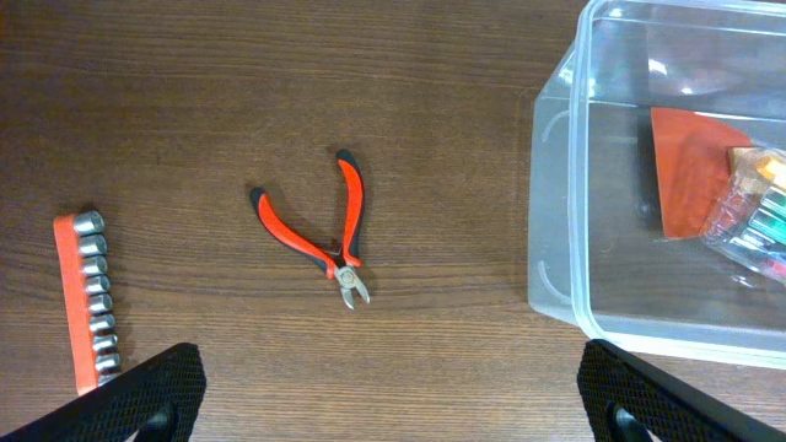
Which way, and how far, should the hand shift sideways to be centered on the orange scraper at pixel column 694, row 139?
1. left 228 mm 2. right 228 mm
2.

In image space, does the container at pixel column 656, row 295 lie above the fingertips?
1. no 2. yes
2.

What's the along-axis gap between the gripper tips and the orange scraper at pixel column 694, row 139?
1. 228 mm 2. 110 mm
1.

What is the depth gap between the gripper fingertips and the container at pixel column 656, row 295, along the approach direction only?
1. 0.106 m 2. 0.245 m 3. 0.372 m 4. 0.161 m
4.

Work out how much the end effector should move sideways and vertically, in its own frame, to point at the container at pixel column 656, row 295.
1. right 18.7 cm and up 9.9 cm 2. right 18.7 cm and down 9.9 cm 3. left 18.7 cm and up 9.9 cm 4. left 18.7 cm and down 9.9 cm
2.

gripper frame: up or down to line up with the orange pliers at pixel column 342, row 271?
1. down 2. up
1.

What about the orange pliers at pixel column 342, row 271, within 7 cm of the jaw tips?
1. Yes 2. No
2.

